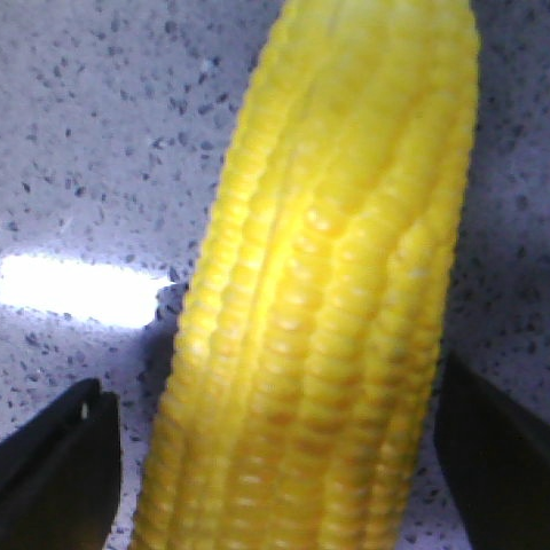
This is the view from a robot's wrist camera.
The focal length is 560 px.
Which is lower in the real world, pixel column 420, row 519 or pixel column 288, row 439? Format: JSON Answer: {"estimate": "pixel column 420, row 519"}
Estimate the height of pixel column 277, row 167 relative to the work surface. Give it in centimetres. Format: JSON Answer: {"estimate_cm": 4.1}
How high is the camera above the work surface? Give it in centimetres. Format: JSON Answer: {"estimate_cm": 13.5}
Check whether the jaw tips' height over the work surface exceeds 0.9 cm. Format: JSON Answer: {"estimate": true}
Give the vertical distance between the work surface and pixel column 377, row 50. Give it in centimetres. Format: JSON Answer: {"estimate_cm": 4.1}
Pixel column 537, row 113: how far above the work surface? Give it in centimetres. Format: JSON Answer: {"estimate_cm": 0.0}
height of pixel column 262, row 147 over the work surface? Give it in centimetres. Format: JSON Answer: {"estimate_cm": 3.9}
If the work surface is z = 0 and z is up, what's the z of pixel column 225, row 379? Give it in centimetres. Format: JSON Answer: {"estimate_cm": 4.2}
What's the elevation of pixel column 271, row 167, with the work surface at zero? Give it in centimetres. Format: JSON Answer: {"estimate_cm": 4.1}
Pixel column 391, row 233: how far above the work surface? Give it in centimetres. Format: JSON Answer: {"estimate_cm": 4.3}
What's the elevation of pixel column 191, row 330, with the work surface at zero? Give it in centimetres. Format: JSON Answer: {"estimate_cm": 3.6}
